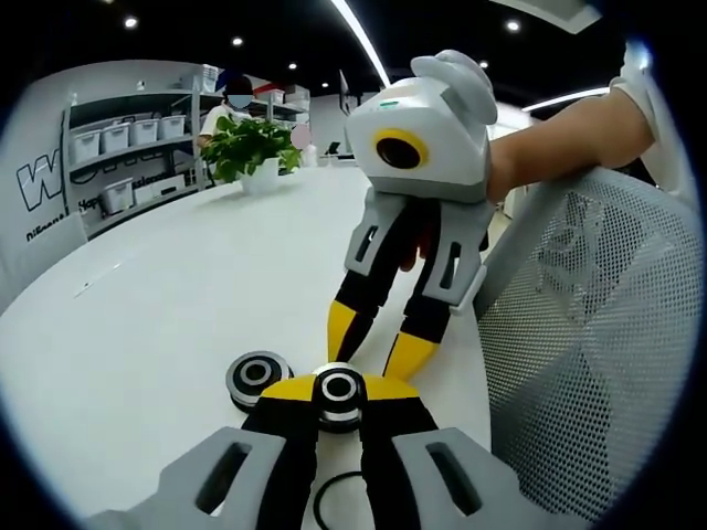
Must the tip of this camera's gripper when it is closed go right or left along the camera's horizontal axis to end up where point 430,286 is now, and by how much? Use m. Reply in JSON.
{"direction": "right", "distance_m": 0.042}

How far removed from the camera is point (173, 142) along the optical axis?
5.078ft

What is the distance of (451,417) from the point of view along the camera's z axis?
0.369 ft

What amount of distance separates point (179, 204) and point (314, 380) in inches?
41.26

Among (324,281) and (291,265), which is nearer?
(324,281)

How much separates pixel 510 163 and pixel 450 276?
0.485 ft

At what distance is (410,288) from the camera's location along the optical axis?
0.793 feet

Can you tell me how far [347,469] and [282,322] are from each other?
5.25 inches

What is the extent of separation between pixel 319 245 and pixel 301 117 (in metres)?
4.911

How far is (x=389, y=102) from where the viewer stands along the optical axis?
0.287 feet

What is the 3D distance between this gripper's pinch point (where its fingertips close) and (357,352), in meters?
0.051

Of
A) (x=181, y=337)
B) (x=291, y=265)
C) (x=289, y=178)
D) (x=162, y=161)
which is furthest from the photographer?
(x=162, y=161)

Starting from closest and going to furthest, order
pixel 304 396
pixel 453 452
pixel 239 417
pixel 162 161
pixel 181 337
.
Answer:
pixel 453 452 < pixel 304 396 < pixel 239 417 < pixel 181 337 < pixel 162 161

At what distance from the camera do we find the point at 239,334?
179 millimetres

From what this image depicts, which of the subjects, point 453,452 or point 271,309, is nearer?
point 453,452

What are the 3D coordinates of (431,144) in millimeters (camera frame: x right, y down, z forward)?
(39, -58, 91)

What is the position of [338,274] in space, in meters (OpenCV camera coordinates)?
(-0.010, 0.005, 0.268)

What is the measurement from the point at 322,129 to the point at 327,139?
0.323m

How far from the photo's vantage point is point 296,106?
3.530m

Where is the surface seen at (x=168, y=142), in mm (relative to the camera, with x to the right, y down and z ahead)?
(-1668, -1186, 1460)

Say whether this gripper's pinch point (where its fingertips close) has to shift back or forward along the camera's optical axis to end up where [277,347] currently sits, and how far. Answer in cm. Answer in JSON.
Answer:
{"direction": "forward", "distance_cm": 5.3}

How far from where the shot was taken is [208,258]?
1.011ft

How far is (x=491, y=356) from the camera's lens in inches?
6.77

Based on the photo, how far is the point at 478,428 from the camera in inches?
4.00

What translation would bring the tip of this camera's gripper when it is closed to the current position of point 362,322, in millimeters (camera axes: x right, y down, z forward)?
(7, -23, 37)

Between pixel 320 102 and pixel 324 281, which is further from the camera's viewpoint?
pixel 320 102

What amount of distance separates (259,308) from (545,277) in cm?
27.2
